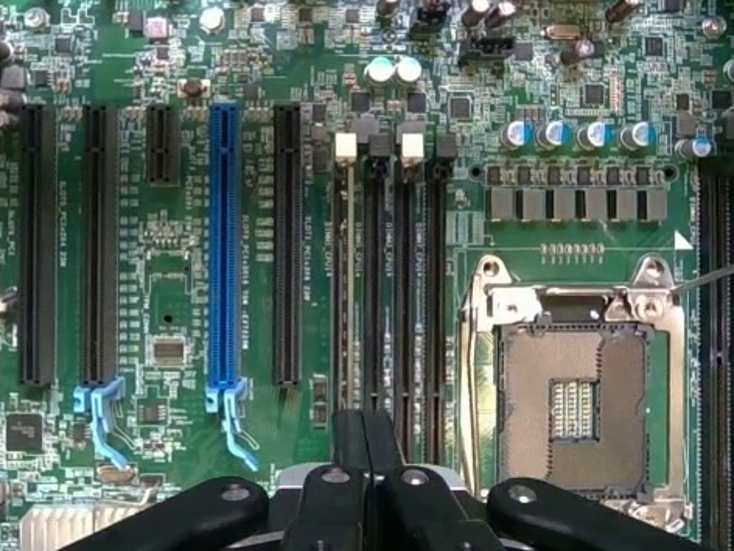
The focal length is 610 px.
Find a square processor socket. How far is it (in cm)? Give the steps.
Position in the image: (573, 382)
Edge pixels: (501, 410), (643, 410)
Size in the image = 643 - 501 = 142 px
Real size ≈ 4.9 cm
Depth = focal length · real size / size in the image = 610 · 4.9 / 142 = 21.0 cm
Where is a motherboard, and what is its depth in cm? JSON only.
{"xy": [199, 218], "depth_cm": 20.5}
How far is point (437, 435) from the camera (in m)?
0.203
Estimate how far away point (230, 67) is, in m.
0.206
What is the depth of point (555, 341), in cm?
20.5
